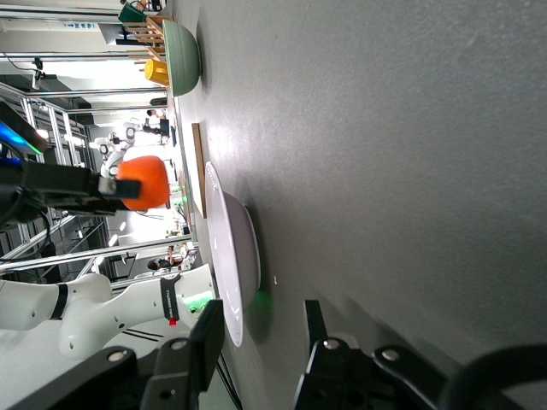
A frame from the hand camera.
the spot at (77, 377) compared to the spot at (271, 13), nearer	The spot at (77, 377).
3D distance between the spot at (415, 81) and the spot at (344, 181)	6.3 cm.
the spot at (415, 81) distance to camera	11.0 cm.
the spot at (328, 116) vs the spot at (81, 280) farther	The spot at (81, 280).
distance from camera to the spot at (344, 181)	16.4 cm.
